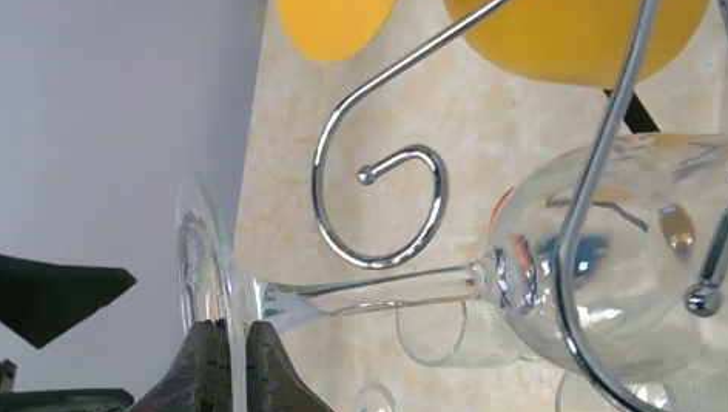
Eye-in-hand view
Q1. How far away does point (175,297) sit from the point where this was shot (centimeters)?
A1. 95.0 cm

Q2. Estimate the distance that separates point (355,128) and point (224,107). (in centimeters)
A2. 30.6 cm

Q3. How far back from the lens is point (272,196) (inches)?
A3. 34.5 in

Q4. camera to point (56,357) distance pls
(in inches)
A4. 33.3 in

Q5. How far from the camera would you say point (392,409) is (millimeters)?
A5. 652 mm

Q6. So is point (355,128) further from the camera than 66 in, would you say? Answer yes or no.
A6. No

